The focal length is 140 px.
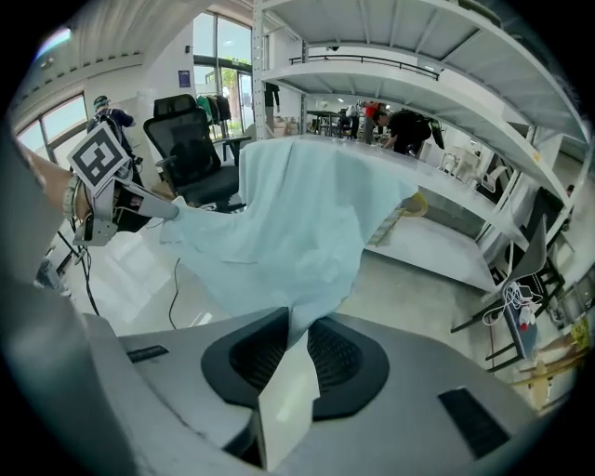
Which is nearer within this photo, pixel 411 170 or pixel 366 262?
pixel 411 170

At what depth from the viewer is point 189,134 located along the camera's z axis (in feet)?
2.561

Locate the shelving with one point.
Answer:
(446, 94)

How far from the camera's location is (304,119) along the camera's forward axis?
3.122 ft

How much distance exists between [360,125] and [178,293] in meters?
6.140

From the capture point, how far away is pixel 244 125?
157.81 inches

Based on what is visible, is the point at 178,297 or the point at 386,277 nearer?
the point at 178,297

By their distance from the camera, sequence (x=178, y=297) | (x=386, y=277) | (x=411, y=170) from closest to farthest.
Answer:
(x=411, y=170) < (x=178, y=297) < (x=386, y=277)

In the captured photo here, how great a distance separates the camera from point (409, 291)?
30.11 inches

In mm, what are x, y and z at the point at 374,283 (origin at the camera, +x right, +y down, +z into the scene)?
(514, 309, 838)

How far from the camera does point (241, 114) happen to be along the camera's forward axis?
370.3cm

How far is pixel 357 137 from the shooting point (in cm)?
425.7

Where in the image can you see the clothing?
(278,222)

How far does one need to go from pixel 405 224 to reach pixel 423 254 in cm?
30.9

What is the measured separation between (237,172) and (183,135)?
0.548 m

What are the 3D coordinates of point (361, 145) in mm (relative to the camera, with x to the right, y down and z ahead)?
(433, -613, 797)

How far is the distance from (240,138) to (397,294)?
1.547 m

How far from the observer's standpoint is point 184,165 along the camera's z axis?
82.9cm

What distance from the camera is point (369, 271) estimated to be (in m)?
0.898
